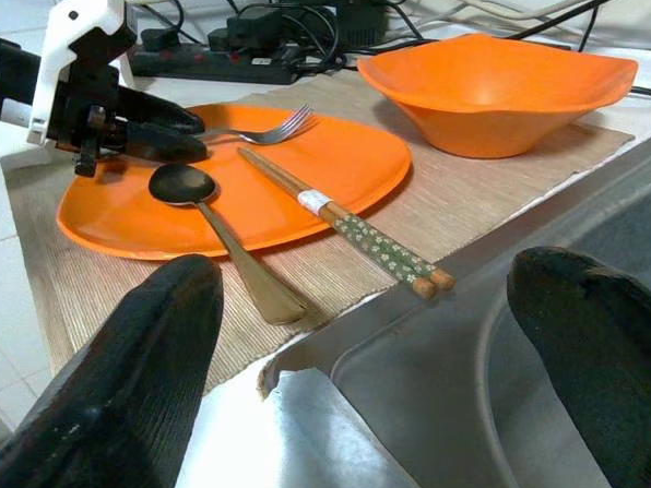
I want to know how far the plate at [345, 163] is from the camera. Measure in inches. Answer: 12
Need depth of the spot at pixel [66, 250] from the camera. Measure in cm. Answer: 25
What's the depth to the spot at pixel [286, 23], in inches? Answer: 22
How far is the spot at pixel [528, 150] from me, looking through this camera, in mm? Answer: 331
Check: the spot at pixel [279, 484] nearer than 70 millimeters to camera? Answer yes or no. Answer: No
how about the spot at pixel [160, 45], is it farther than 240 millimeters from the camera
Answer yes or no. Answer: Yes
